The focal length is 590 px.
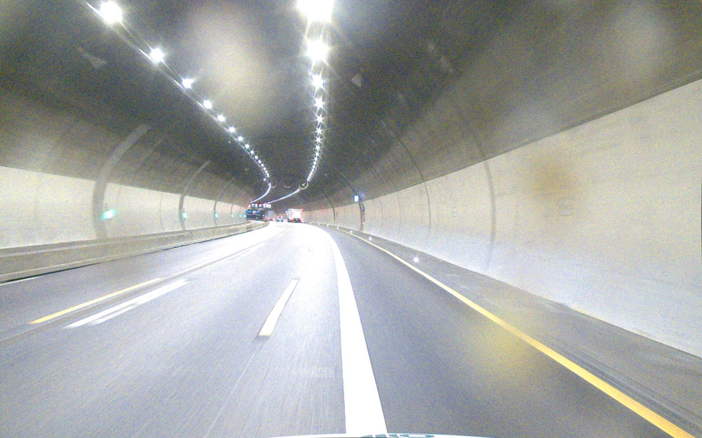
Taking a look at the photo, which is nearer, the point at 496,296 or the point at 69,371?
the point at 69,371

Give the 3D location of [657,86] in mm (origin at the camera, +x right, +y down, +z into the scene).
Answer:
(3806, -1562, 7482)

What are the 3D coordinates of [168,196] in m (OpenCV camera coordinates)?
(-14.90, -1.39, 46.81)

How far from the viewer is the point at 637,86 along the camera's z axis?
310 inches

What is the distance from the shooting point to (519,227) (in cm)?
1393

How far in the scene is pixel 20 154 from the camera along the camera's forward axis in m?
22.9

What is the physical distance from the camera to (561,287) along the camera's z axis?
10780mm

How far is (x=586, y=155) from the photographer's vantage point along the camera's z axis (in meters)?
9.99

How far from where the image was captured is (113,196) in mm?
34046

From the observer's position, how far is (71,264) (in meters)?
15.8

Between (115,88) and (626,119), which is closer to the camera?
(626,119)

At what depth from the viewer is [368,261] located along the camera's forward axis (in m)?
20.3

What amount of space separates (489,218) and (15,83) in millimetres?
15771

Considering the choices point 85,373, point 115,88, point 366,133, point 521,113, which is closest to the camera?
point 85,373

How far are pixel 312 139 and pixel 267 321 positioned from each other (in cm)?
4122

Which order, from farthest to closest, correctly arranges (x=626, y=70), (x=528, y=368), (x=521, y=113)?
(x=521, y=113)
(x=626, y=70)
(x=528, y=368)

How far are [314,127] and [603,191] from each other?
3368 centimetres

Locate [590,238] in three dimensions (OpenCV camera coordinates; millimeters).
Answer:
(3972, 375, 10024)

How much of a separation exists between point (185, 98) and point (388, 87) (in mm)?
14592

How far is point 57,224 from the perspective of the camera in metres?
26.9

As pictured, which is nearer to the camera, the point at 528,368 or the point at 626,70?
the point at 528,368

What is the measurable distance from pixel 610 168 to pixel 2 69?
17.9m

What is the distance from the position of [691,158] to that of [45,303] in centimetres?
1018
